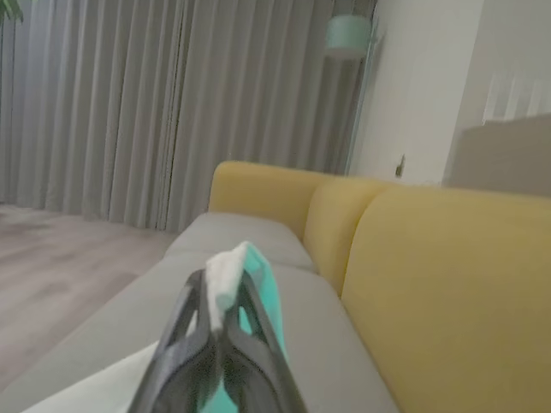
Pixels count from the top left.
Could you tell me how far apart the surface at (97, 227) and the surface at (421, 165) really are in meters?
~2.41 m

Could you tell me how far apart the surface at (239, 74) and the surface at (405, 297) really are in meters?
~2.91 m

Could you tell me how far apart the surface at (305, 48) and the surface at (404, 91) really are in meters?
~1.37 m

How much distance separates the camera from the surface at (97, 227) in meters?
~3.17 m

The surface at (421, 165) — depth in meters?
~1.85 m

Which is nearer to us in this shot, the surface at (362, 265) or the surface at (305, 48)?
the surface at (362, 265)

depth of the surface at (405, 297)
(Unit: meters)
~0.83 m

Guess how far the surface at (404, 91) is from the lens. (Unit: meters)
~2.29 m

